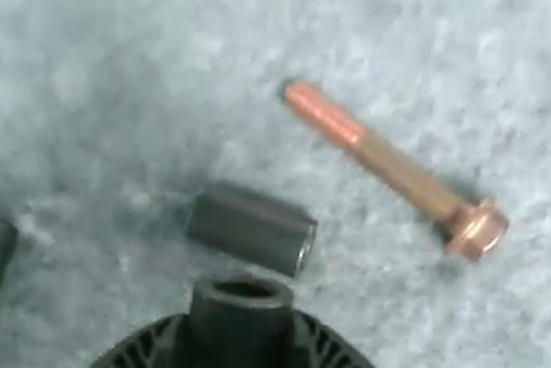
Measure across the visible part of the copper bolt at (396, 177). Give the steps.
Real size ≈ 7.2 cm
Opposite edges: (285, 104), (496, 243)
Apparent size = √((496 − 285)² + (243 − 104)²) = 253 px
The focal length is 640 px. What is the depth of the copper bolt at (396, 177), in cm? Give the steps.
Depth = focal length × real size / apparent size = 640 × 7.2 / 253 = 18.2 cm
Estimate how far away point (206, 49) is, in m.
0.202
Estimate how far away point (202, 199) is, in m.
0.179
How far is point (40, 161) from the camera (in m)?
0.200
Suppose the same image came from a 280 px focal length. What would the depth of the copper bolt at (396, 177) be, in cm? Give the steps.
Depth = focal length × real size / apparent size = 280 × 7.2 / 253 = 8.0 cm
